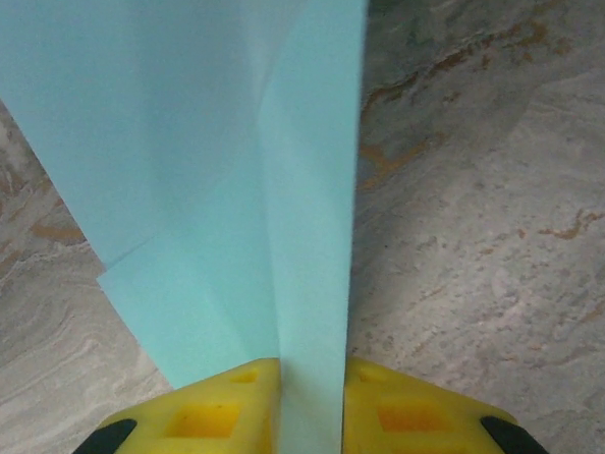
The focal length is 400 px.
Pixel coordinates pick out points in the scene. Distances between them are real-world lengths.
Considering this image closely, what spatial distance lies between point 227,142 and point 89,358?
0.212ft

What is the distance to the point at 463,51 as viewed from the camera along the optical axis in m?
0.10

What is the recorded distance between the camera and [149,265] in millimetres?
100

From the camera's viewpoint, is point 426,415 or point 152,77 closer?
point 426,415

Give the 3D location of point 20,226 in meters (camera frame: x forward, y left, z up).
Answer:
(0.100, 0.072, 0.000)

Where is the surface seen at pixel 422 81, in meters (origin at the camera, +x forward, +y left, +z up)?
(0.100, -0.030, 0.036)

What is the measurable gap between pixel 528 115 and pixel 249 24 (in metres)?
0.07

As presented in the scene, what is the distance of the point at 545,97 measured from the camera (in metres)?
0.10

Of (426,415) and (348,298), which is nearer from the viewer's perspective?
(426,415)

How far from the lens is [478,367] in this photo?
97 millimetres

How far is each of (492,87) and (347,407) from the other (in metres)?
0.08

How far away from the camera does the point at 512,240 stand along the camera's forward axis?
98 millimetres

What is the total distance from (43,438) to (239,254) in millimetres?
67

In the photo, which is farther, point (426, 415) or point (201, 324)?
point (201, 324)

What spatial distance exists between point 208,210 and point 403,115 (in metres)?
0.05

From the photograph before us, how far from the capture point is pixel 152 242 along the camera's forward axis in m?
0.10

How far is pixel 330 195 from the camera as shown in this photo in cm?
10.0

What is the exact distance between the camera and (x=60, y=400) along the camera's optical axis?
0.324 ft

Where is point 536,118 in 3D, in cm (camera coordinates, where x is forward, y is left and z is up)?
(9.9, -5.8, 2.7)

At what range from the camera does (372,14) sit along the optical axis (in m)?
0.10

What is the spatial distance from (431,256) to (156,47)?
0.09m
